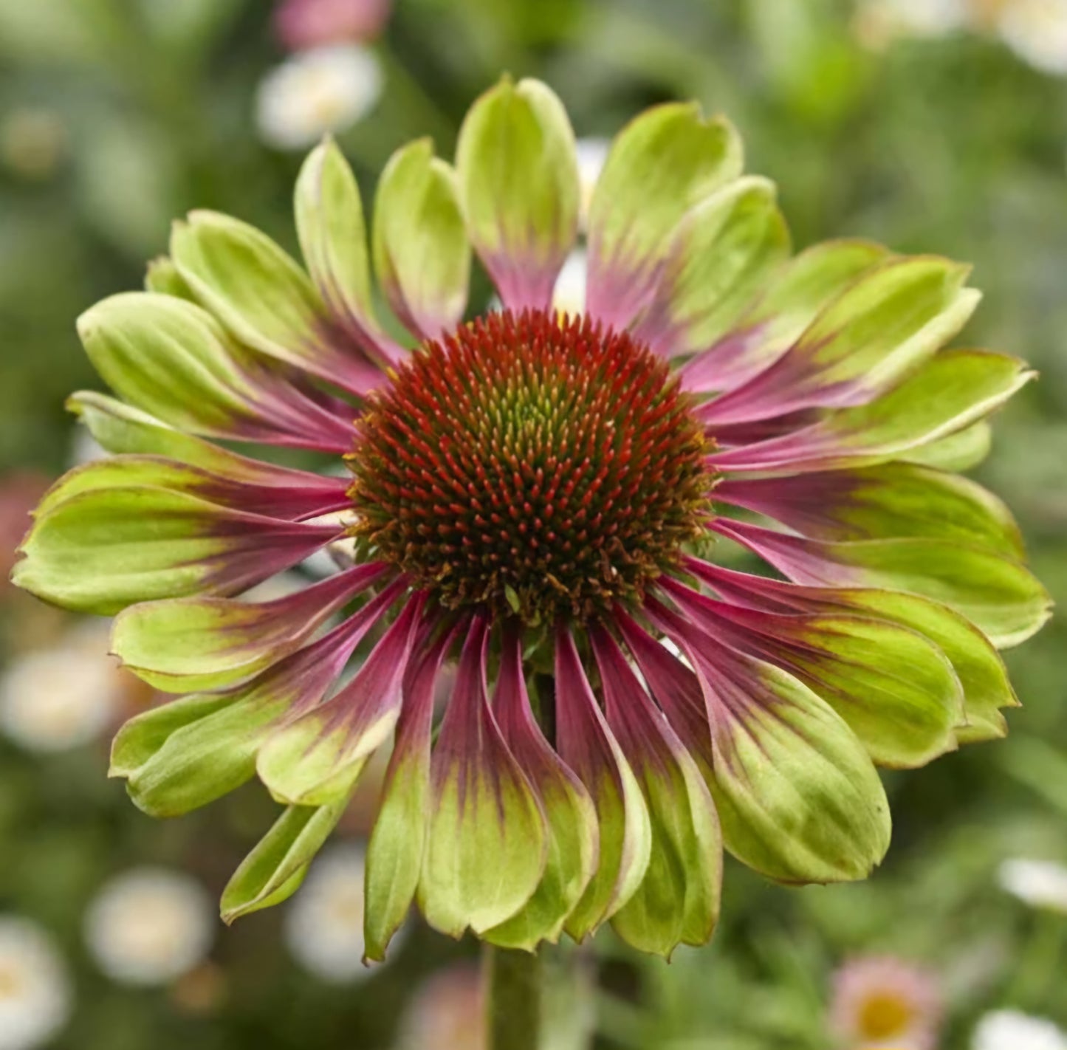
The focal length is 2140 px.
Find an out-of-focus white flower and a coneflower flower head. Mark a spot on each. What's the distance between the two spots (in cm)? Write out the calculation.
Out-of-focus white flower: pixel (330, 917), depth ~ 31.1 cm
Coneflower flower head: pixel (546, 529), depth ~ 18.2 cm
Offset in the image plane ~ 6.4 cm
Depth offset = 31.1 - 18.2 = 12.9 cm
Total distance = sqrt(offset in the image plane**2 + depth offset**2) = sqrt(6.4**2 + 12.9**2) = 14.4 cm
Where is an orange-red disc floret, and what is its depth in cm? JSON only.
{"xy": [530, 467], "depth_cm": 18.5}
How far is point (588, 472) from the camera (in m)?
0.186
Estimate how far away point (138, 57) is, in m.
0.394
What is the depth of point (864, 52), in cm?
33.7
